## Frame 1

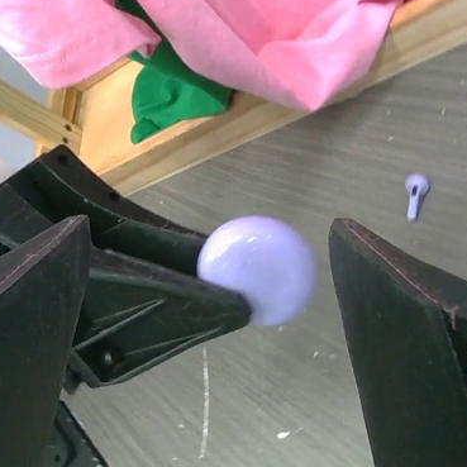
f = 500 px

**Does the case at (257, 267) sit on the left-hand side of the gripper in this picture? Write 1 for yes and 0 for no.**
0

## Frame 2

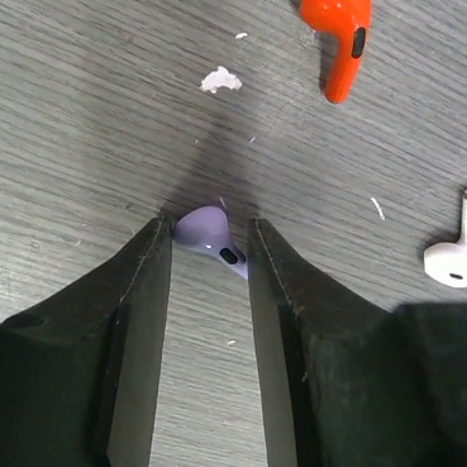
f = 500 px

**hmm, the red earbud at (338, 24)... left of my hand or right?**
Right.

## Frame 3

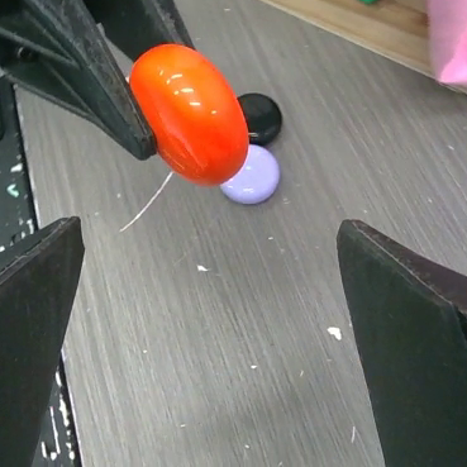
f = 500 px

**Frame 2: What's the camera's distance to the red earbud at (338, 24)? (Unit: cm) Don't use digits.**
Eleven centimetres.

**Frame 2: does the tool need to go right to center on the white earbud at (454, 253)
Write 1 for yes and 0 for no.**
1

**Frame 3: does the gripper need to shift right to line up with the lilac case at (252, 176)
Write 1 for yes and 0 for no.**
1

